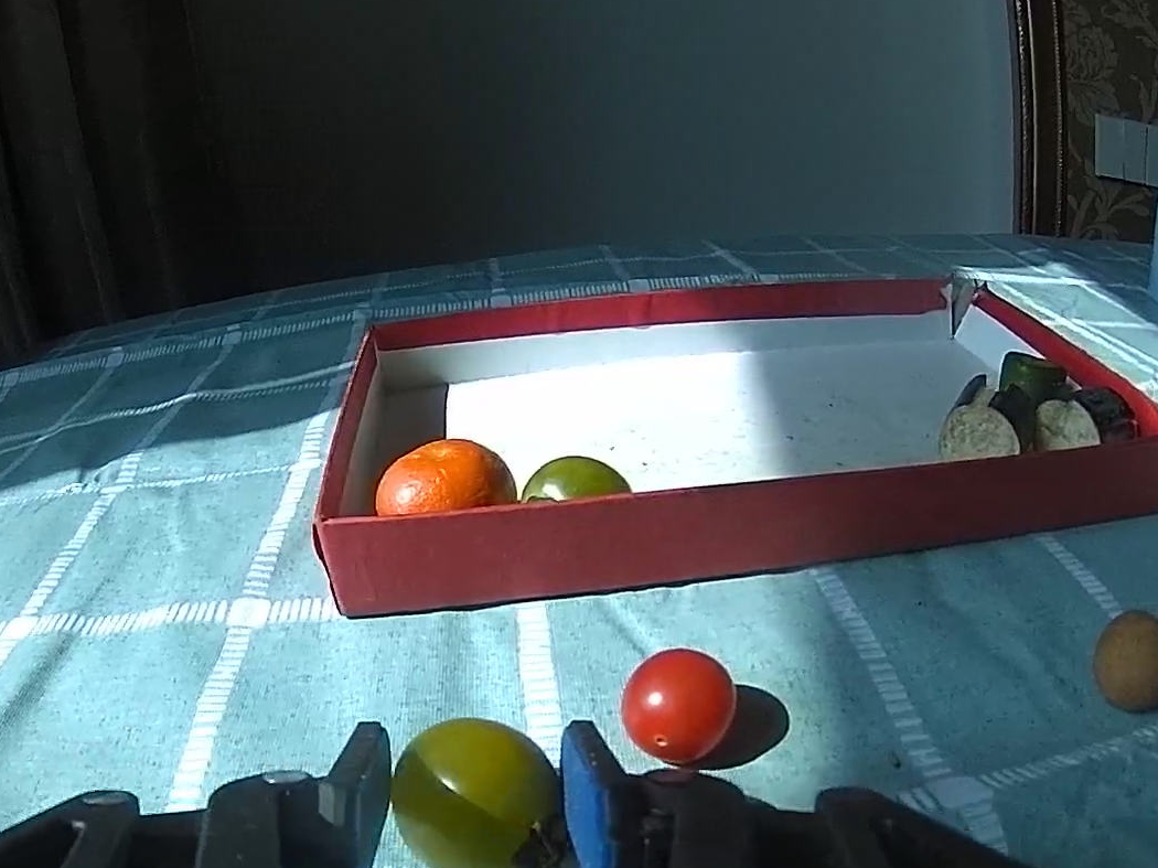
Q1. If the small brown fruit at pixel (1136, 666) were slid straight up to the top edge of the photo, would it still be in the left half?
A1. no

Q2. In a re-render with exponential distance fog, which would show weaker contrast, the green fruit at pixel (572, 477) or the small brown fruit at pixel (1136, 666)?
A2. the green fruit

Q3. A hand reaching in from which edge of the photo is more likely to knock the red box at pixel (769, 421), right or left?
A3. right

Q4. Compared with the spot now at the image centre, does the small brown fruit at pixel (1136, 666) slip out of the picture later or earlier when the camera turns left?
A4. earlier

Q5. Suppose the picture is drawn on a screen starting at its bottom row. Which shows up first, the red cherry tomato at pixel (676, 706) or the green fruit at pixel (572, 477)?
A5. the red cherry tomato

